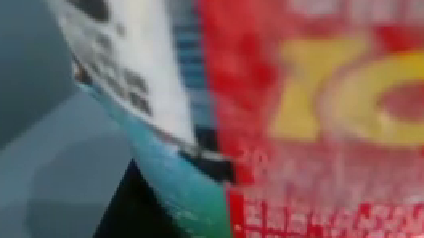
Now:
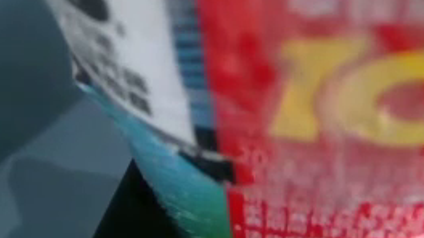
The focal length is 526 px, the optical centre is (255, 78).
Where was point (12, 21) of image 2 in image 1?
[16, 26]
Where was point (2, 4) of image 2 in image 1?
[7, 10]
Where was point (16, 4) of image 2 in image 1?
[20, 10]
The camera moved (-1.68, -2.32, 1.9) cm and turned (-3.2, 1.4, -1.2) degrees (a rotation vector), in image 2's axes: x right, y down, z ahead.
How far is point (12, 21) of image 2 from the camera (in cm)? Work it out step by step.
Same point in image 1: (16, 26)
Lens distortion: small
Corrected for the turn = (16, 26) rotated by (3.2, -1.4, 1.2) degrees = (0, -10)
Disparity in y = -10 - 21 = -31 px
Pixels from centre = -10 - 78 = -88 px
Depth = (focal length × move down - pixels from centre × move ahead) / disparity = (526 × (-2.32) - (-88) × 1.9) / (-31) = (-1220.32 - (-167.2)) / (-31) = -1053.12 / (-31) = 34.0 cm
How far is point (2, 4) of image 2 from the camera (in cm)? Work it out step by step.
Same point in image 1: (7, 10)
Lens distortion: small
Corrected for the turn = (7, 10) rotated by (3.2, -1.4, 1.2) degrees = (-9, -27)
Disparity in y = -27 - 4 = -31 px
Pixels from centre = -27 - 78 = -105 px
Depth = (focal length × move down - pixels from centre × move ahead) / disparity = (526 × (-2.32) - (-105) × 1.9) / (-31) = (-1220.32 - (-199.5)) / (-31) = -1020.82 / (-31) = 32.9 cm
